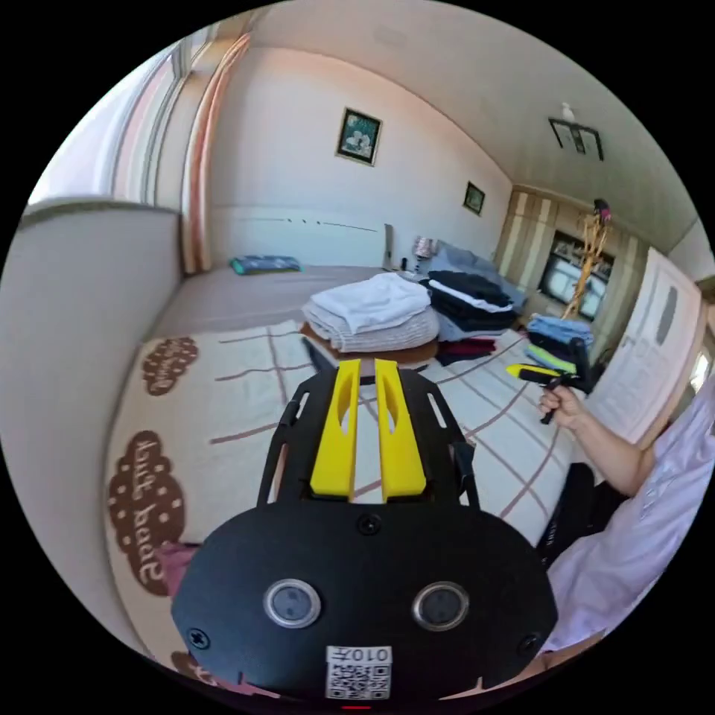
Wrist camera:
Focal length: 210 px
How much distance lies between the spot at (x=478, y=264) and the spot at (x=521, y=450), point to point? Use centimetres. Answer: 336.2 centimetres
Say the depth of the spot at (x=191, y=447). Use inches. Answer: 13.6 inches
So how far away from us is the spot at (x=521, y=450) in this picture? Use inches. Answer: 17.9 inches
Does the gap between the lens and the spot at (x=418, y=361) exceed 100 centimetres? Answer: no
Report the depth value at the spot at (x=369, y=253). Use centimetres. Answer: 219.9 centimetres
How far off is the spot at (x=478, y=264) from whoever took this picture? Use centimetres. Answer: 283.3 centimetres
